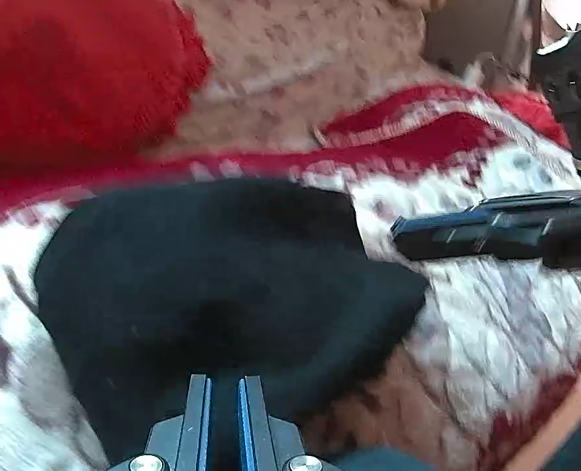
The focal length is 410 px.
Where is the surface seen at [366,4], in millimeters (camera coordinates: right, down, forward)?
(194, -538, 827)

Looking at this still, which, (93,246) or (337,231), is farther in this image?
(337,231)

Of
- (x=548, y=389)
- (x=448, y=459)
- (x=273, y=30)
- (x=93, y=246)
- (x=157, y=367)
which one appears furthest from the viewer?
(x=273, y=30)

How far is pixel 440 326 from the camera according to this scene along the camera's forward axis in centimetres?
29.1

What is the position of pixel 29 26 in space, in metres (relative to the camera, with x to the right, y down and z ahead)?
(-0.265, -0.241, 0.331)

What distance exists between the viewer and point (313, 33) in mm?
747

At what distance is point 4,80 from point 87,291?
329 millimetres

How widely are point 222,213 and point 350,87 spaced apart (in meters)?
0.665

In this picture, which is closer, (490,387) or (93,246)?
(93,246)

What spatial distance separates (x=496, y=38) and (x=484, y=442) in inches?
48.35

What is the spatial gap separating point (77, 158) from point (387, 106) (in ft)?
1.840

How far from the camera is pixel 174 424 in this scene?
0.087 m

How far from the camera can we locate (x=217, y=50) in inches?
23.99

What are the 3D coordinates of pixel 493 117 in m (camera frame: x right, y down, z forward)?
(0.400, -0.239, 0.703)

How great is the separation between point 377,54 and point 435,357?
0.769 meters

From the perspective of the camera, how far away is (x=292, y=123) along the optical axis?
70.6 centimetres

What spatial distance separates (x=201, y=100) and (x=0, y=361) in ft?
1.648

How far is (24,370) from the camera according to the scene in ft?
0.542

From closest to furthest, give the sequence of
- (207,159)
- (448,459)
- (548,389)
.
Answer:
(448,459)
(548,389)
(207,159)

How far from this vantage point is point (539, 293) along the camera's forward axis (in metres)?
0.392

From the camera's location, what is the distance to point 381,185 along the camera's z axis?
0.475 metres

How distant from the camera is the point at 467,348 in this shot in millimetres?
287

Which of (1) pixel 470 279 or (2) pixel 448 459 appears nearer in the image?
(2) pixel 448 459
